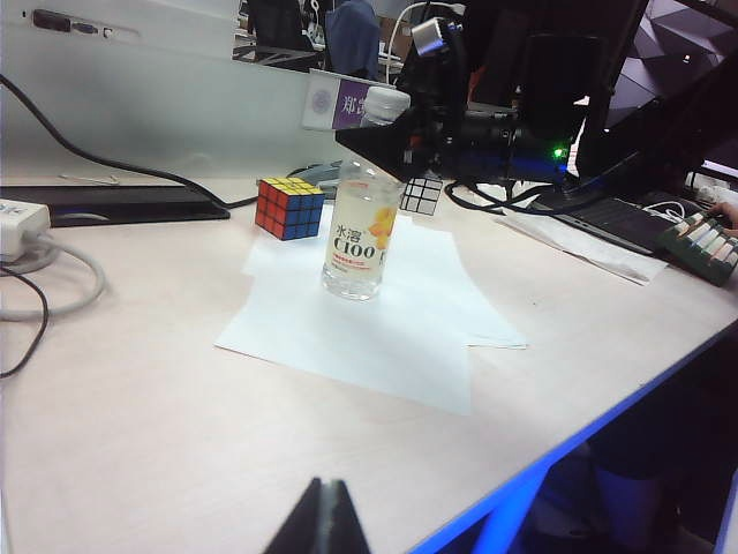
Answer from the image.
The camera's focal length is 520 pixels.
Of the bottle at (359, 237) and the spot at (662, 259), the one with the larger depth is the spot at (662, 259).
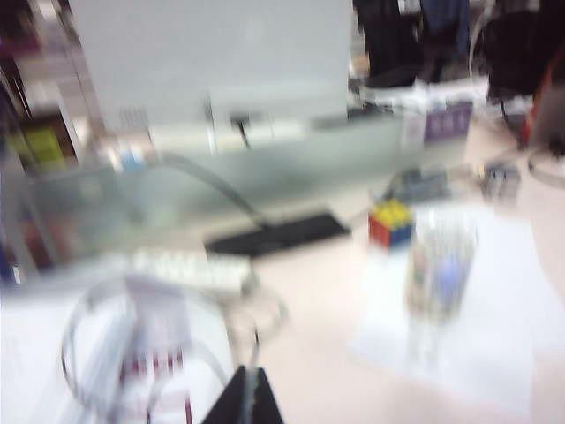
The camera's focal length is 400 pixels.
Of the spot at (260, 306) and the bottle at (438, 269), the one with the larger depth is the spot at (260, 306).
